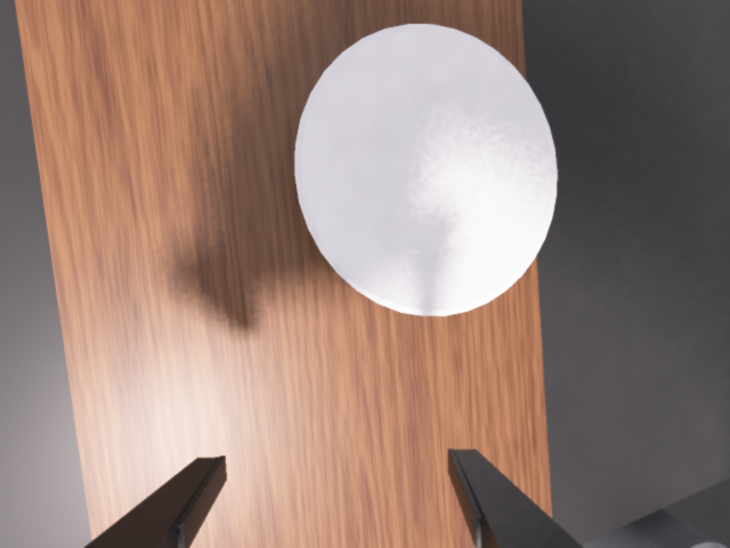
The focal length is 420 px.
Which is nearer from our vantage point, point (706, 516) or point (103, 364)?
point (103, 364)

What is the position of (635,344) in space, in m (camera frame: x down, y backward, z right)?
(0.048, -0.286, 0.186)

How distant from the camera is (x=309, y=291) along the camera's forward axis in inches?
8.60

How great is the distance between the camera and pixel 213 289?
0.671ft

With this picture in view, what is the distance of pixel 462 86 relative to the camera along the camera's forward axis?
0.743 feet

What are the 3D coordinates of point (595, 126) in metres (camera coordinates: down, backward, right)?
(-0.095, -0.269, 0.149)

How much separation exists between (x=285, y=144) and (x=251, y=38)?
5.3cm

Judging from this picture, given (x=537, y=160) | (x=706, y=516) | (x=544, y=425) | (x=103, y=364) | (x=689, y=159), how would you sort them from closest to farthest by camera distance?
(x=103, y=364) < (x=537, y=160) < (x=544, y=425) < (x=689, y=159) < (x=706, y=516)

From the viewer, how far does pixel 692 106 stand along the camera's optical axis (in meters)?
0.29

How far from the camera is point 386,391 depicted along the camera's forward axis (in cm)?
23.3

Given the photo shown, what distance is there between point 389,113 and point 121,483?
0.23m

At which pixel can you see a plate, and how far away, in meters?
[426,169], 0.230 meters

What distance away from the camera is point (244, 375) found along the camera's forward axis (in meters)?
0.21

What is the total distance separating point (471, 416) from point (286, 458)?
110 mm

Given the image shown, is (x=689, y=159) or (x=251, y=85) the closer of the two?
(x=251, y=85)

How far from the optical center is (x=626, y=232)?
28.0 centimetres

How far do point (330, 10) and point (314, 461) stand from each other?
237 millimetres

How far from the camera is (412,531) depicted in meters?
0.24
